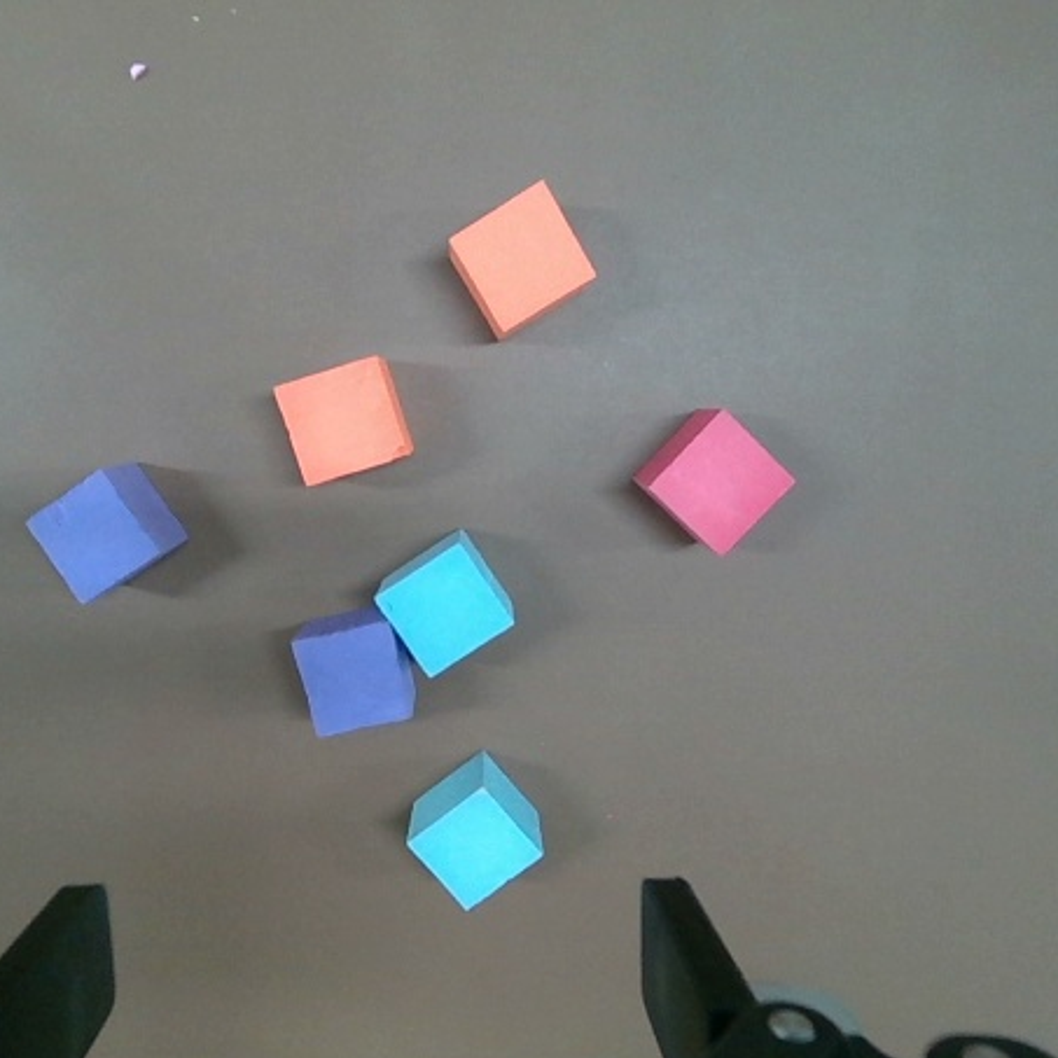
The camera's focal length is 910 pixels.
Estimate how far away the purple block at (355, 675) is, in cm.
54.4
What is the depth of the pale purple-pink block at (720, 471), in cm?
49.1
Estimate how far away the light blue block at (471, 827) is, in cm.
57.4
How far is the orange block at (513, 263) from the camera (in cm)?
48.6
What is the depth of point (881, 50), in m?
0.52
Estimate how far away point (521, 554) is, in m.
0.58
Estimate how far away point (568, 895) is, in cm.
61.5
